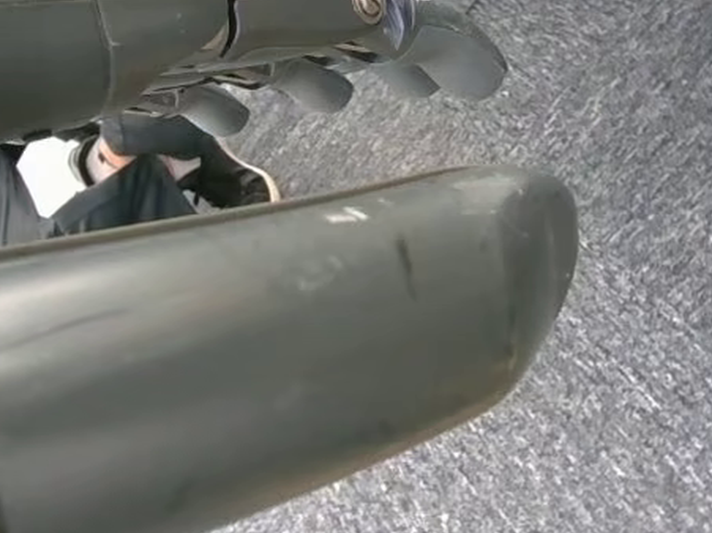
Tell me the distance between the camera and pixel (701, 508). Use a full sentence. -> Relative to the camera, pixel (701, 508) sits at a depth of 56.7 cm.
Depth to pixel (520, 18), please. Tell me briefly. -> Pixel (520, 18) lies at roughly 88.6 cm from the camera.
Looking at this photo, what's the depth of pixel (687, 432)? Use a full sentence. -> The distance between the camera and pixel (687, 432) comes out to 59.4 cm.
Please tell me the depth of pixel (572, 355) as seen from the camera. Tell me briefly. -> Pixel (572, 355) lies at roughly 68.1 cm from the camera.
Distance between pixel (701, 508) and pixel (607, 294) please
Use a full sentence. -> The segment joining pixel (701, 508) and pixel (607, 294) has a length of 20.5 cm.
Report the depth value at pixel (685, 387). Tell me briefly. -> Pixel (685, 387) sits 60.7 cm from the camera.
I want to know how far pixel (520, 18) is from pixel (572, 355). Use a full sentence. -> The vector from pixel (520, 18) to pixel (572, 355) has a length of 45.7 cm.
